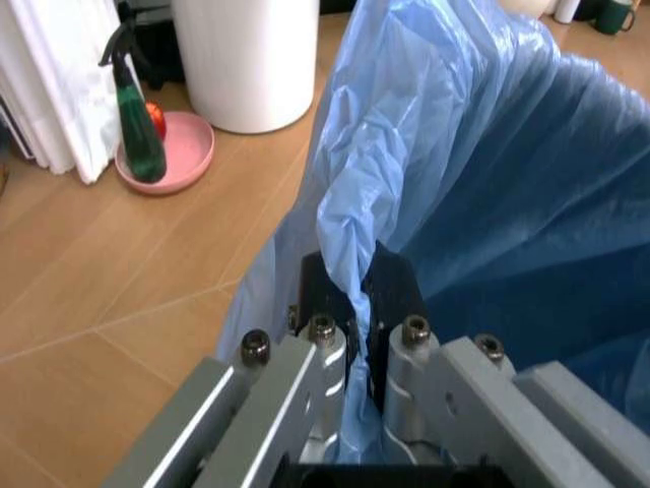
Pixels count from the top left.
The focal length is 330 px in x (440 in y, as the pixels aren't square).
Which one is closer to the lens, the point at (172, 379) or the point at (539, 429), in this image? The point at (539, 429)
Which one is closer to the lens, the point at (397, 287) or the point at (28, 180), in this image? The point at (397, 287)
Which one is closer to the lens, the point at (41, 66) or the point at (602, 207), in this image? The point at (602, 207)
